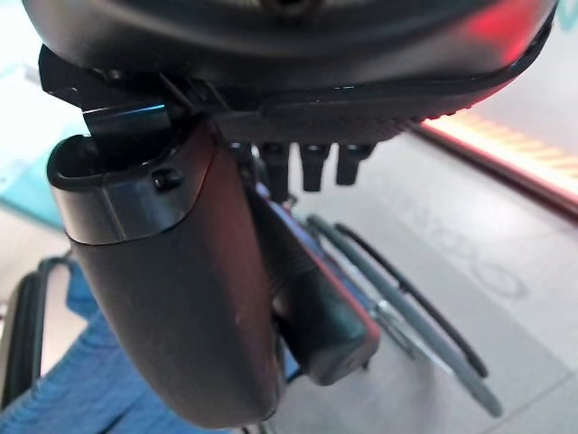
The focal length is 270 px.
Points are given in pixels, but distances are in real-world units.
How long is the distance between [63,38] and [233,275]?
57 mm

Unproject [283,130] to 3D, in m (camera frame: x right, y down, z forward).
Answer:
(-0.001, -0.028, 0.079)

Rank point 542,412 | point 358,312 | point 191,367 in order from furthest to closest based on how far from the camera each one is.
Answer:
point 542,412 > point 358,312 > point 191,367

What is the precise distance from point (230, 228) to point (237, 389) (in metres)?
0.05

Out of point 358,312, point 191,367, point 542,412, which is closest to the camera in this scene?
point 191,367

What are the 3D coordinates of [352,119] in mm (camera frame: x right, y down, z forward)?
(17, -29, 73)

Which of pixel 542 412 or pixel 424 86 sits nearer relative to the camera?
pixel 424 86

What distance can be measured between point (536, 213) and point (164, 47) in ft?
3.22

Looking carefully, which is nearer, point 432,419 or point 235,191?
point 235,191

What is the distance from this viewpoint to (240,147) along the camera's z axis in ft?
0.39

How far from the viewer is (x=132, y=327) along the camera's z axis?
66 mm

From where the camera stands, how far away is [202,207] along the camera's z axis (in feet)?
0.20

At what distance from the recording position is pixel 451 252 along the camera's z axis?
0.80 meters

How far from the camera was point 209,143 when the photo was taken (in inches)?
2.55

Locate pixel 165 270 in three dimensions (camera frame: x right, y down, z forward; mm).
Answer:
(-28, 10, 62)

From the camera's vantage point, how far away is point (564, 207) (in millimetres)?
695

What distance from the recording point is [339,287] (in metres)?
0.10

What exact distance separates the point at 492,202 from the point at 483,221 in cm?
7.0

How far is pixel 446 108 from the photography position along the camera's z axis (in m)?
0.07

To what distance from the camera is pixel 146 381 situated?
0.242 ft

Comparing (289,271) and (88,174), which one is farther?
(289,271)

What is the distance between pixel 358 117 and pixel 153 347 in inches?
3.12
